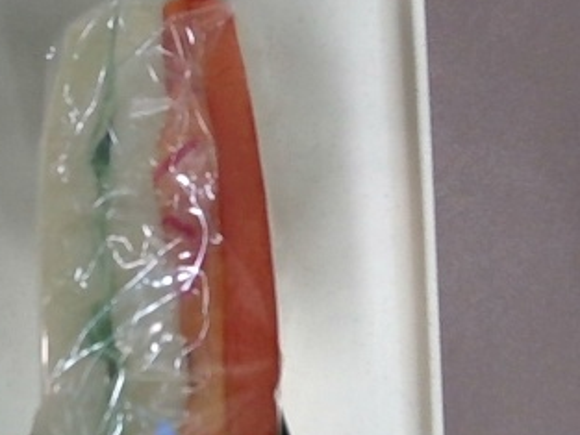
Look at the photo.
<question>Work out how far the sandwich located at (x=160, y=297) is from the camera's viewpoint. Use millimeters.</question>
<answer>128 millimeters.</answer>
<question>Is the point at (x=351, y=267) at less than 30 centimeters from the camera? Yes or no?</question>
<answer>Yes.</answer>
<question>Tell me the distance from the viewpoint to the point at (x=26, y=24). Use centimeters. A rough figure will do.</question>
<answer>19 centimeters.</answer>
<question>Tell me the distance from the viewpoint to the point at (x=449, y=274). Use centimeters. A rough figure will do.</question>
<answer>22 centimeters.</answer>
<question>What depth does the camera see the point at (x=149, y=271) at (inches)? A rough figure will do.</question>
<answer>5 inches.</answer>
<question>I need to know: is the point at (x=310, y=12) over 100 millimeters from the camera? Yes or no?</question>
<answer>Yes.</answer>
